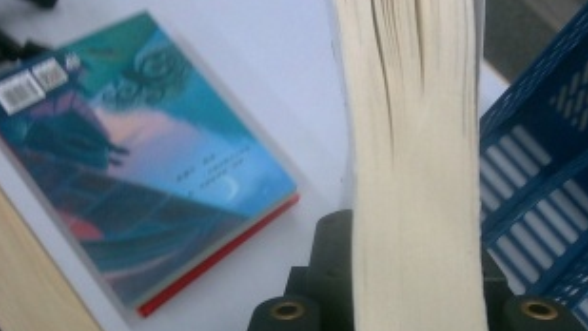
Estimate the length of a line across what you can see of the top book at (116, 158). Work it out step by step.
True size ≈ 17.0 cm
Endpoints: (48, 211), (210, 87)
Size in pixels = √((210 − 48)² + (211 − 87)²) = 204 px
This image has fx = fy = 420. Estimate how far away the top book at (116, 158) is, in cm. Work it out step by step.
Depth = focal length × true size ÷ size in pixels = 420 × 17.0 ÷ 204 = 35.0 cm
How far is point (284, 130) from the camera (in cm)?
43.7
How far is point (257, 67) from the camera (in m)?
0.458
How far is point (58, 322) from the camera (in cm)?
35.5
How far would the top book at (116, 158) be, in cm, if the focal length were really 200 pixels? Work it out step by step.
Depth = focal length × true size ÷ size in pixels = 200 × 17.0 ÷ 204 = 16.7 cm
